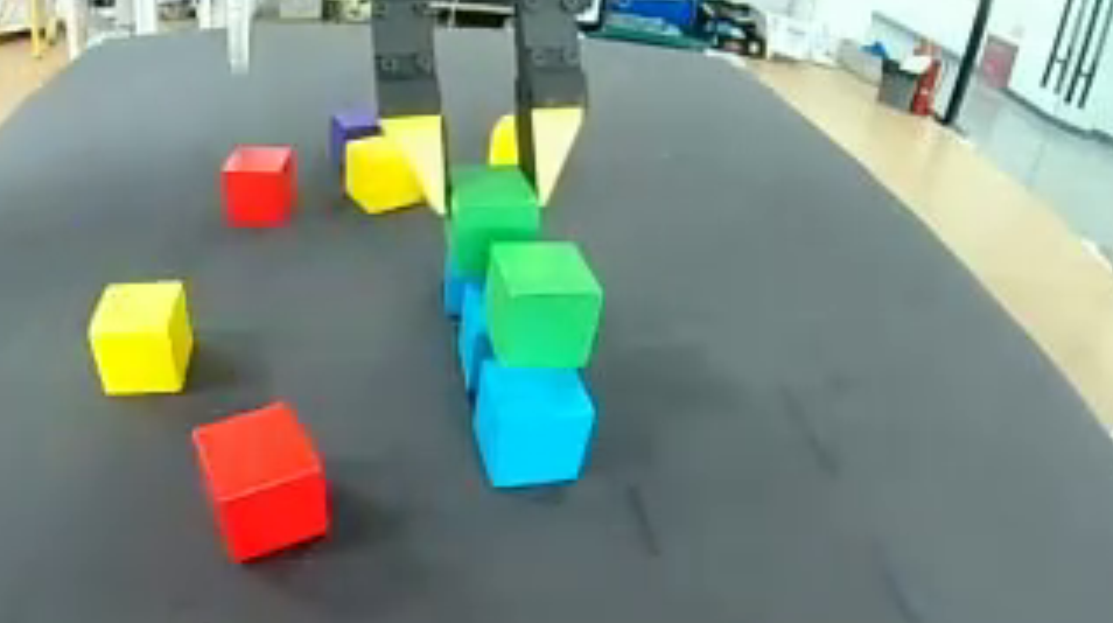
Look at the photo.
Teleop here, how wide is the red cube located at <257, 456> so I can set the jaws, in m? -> 0.031 m
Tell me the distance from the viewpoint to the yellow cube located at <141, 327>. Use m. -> 0.233 m
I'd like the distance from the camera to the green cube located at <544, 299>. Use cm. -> 21.9 cm
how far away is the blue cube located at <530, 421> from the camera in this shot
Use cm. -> 22.4 cm
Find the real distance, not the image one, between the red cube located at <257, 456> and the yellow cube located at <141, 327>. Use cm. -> 7.8 cm
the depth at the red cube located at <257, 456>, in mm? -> 197 mm
